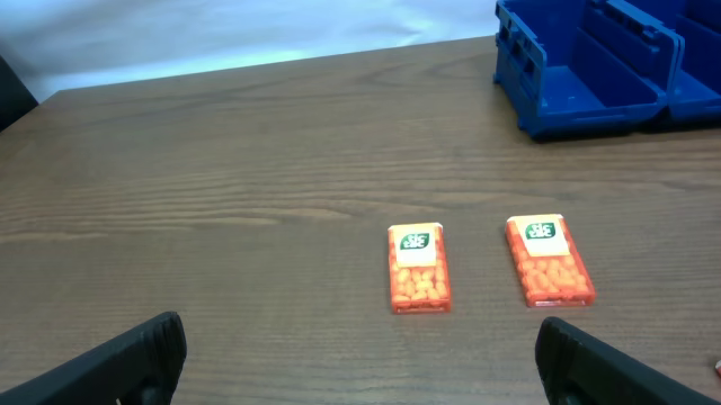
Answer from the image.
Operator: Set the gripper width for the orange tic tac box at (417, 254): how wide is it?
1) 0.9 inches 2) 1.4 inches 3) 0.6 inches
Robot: 2
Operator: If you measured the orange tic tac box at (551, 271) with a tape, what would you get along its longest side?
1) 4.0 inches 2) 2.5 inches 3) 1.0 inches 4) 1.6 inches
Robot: 2
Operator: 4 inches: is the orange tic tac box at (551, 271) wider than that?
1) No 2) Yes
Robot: 1
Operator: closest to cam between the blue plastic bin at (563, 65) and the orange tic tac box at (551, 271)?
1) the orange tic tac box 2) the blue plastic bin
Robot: 1
